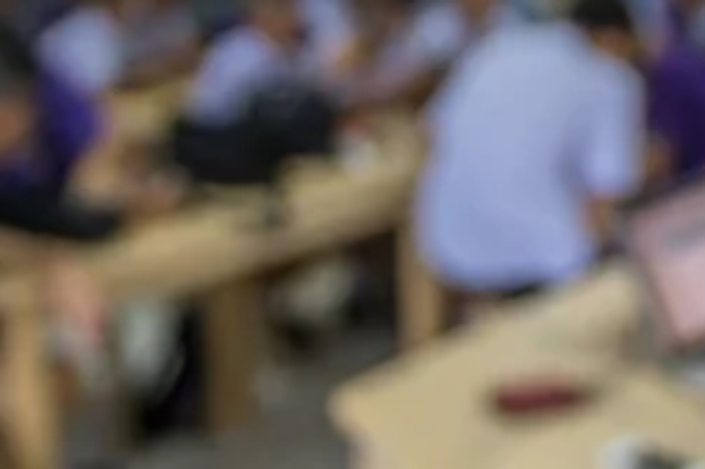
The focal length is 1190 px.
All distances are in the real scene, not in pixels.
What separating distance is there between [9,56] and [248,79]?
7.46 ft

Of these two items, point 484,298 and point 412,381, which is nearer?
point 412,381

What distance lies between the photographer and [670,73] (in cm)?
346

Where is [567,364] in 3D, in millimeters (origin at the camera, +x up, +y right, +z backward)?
(-209, 346, -1909)

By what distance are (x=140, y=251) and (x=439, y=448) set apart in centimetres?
127

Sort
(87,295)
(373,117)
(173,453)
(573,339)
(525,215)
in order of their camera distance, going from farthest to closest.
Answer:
(373,117), (173,453), (525,215), (87,295), (573,339)

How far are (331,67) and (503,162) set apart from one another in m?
2.15

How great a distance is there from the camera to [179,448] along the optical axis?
138 inches

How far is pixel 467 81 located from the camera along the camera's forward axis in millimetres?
2938

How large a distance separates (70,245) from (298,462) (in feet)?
3.40

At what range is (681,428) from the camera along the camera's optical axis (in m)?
1.69

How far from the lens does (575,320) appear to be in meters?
2.12

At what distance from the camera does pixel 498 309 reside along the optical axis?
2.99m

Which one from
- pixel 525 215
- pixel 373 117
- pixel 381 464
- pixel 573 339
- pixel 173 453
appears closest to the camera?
pixel 381 464

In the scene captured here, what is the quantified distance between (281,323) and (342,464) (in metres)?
0.97

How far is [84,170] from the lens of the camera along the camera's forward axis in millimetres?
3493

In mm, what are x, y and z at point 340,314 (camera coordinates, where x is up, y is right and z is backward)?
(-296, -42, -4474)

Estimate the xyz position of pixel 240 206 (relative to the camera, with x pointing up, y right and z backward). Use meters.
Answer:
(0.07, -0.29, -3.11)

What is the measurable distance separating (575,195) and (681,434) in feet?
4.16

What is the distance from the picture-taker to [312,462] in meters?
3.39

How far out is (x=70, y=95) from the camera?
351 cm

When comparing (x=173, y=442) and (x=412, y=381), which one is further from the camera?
(x=173, y=442)

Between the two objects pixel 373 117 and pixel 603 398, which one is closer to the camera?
pixel 603 398
